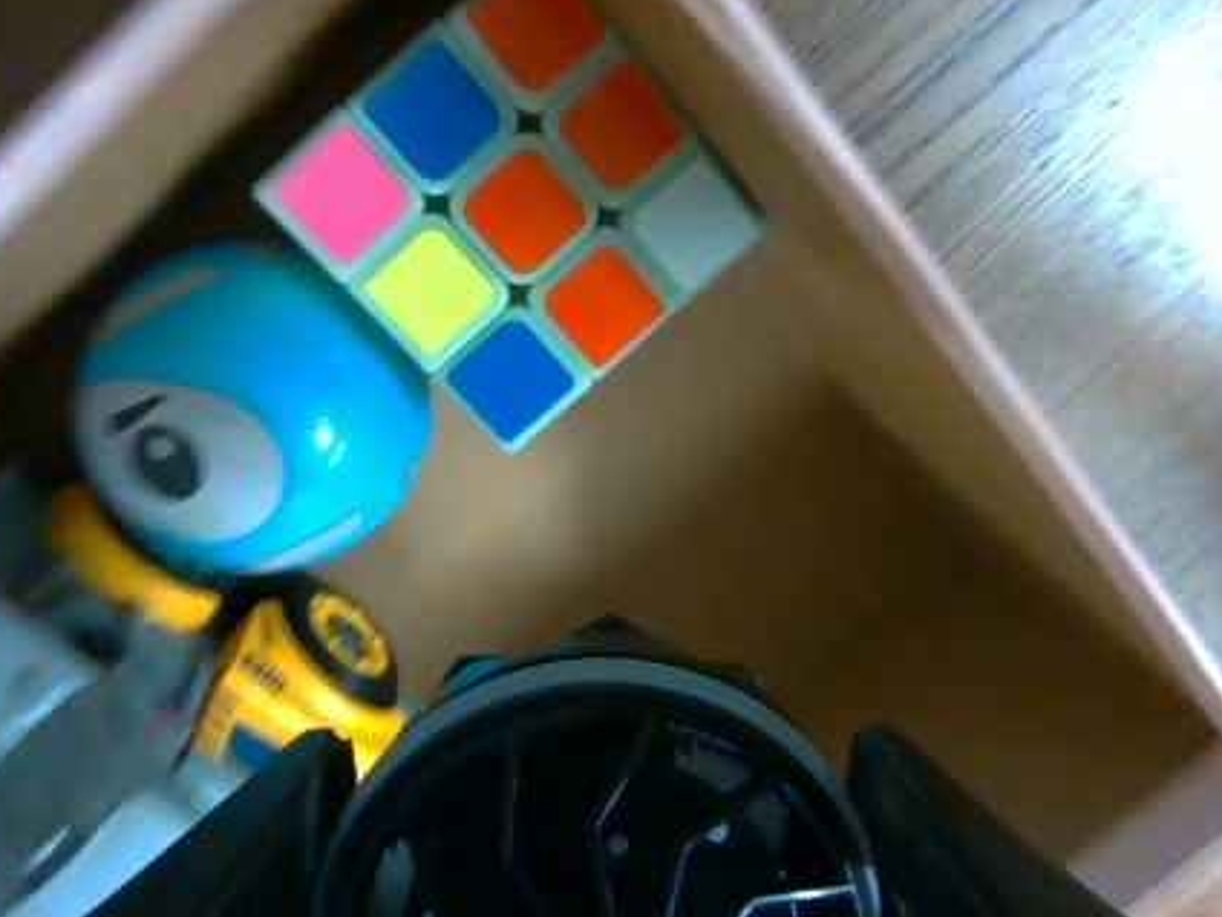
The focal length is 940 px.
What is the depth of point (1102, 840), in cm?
15.9
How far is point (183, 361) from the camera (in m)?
0.144
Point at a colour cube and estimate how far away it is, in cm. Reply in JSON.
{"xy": [511, 200], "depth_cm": 14.4}
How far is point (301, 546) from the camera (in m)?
0.158
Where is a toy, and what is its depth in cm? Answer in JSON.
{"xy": [249, 399], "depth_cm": 14.5}
